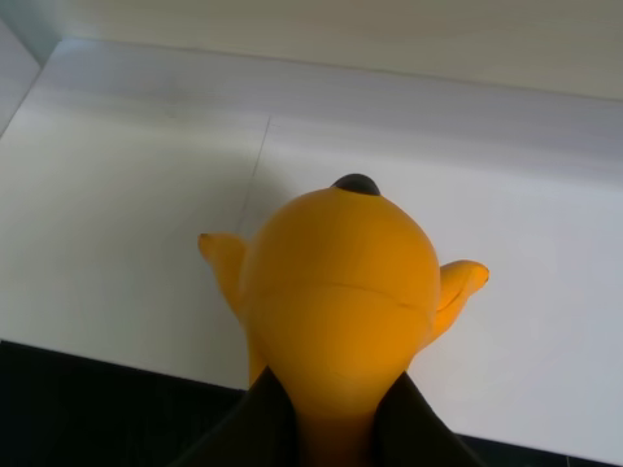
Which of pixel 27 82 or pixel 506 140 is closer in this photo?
pixel 506 140

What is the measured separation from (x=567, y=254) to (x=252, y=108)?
18.7cm

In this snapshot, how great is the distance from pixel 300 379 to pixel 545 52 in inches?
9.07

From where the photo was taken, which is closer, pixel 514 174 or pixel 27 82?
pixel 514 174

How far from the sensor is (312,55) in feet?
0.838

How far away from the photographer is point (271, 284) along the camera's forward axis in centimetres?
8.1

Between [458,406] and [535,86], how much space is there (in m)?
0.185

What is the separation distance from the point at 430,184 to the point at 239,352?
0.128m

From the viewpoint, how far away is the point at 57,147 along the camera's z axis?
244 mm

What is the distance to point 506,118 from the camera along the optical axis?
23.8 centimetres

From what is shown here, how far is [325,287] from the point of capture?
0.075 m

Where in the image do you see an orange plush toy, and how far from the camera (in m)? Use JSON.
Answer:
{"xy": [342, 305], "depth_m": 0.073}

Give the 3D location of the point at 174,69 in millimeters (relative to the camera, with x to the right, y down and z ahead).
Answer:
(-86, -104, 265)

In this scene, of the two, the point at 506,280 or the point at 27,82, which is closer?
the point at 506,280

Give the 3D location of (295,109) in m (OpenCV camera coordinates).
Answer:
(-0.009, -0.073, 0.248)

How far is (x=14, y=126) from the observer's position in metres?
0.252

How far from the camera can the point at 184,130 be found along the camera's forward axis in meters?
0.245

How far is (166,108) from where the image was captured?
25.3cm
